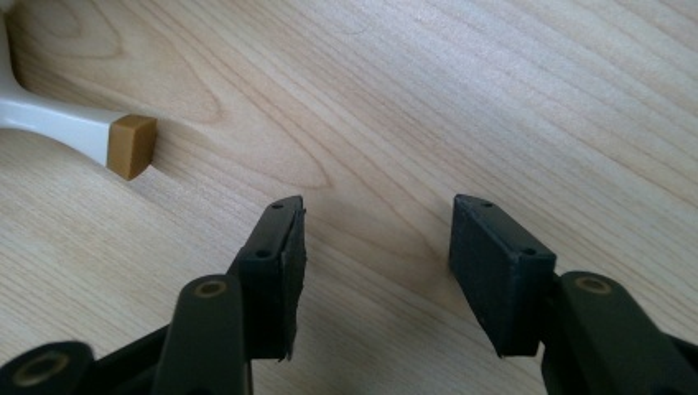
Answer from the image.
Prompt: How far is the point at (x=359, y=195) from where the picture was taken, in centimeters? Number only.
Response: 11.1

Prompt: Where along the depth axis is the point at (x=145, y=203), counting from the camera, in centimeters? Number only.
Response: 11.3

Prompt: distance the point at (x=359, y=195) and the point at (x=81, y=107)
In centimeters, please. Number only.
Response: 8.1

Prompt: Compute the depth of the point at (x=81, y=107) in camera coordinates. In centimeters, please. Number only.
Response: 9.6

Prompt: Is the separation between the point at (x=89, y=201) and the camera under 30 cm? Answer yes or no.
Response: Yes

Prompt: Tell me: the point at (x=275, y=231) or the point at (x=407, y=329), which is nearer the camera?
Response: point at (x=275, y=231)

Prompt: Any idea how far the point at (x=188, y=38) is from the point at (x=89, y=201), in centimeters? Number only.
Response: 6.0

Prompt: Let me know the depth of the point at (x=188, y=38). In centimeters, please. Number only.
Response: 10.8

